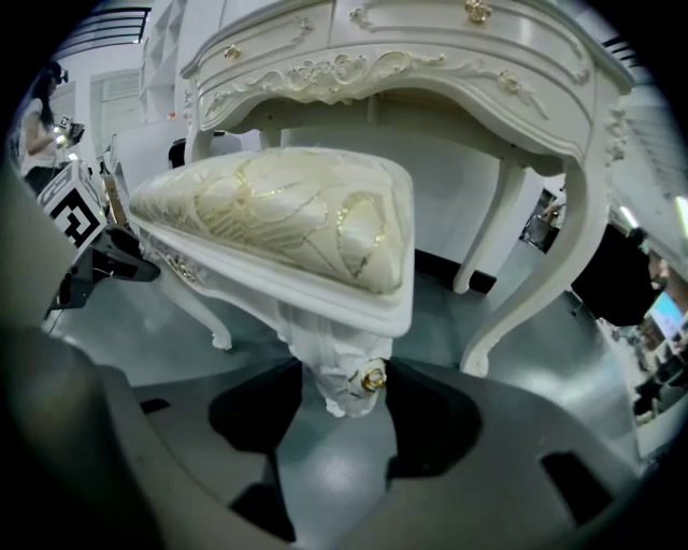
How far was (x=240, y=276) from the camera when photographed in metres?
0.084

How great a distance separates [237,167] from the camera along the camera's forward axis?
2.83 inches

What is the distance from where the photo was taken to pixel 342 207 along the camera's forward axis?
64mm

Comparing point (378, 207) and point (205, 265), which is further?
point (205, 265)

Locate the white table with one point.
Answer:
[430, 64]

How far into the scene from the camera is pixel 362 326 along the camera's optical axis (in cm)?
7.1

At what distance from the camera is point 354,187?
69 mm

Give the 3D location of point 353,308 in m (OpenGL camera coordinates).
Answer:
(0.003, -0.014, -0.070)

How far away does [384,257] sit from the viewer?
6.3cm

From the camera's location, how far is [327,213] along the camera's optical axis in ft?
0.206

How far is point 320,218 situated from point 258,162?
0.056 meters

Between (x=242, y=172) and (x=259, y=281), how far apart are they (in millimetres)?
61

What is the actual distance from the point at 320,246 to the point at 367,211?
2.5 centimetres

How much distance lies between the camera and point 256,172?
6.9 centimetres

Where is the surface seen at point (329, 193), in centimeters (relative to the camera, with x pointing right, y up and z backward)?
(-0.7, 3.6, -6.5)

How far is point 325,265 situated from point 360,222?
0.023m
